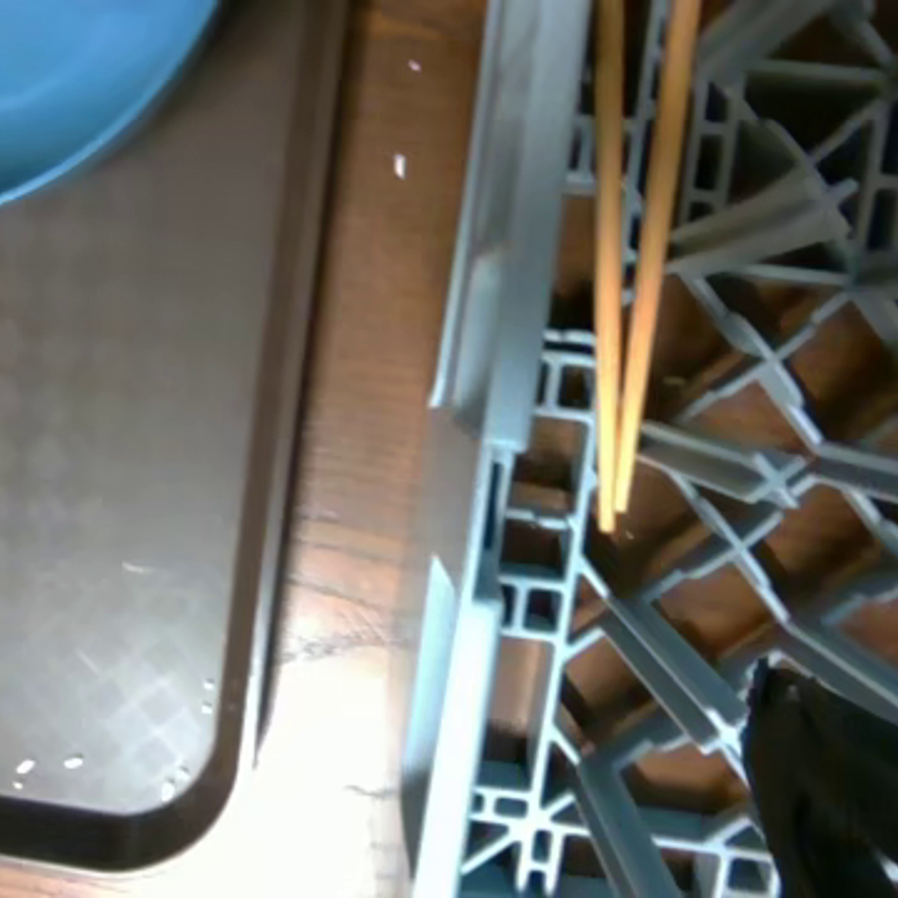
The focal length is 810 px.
camera depth of the wooden chopstick at <659, 215>: 218 millimeters
in-plane offset from the gripper axis to the wooden chopstick at <659, 215>: 87 millimeters right / 37 millimeters up
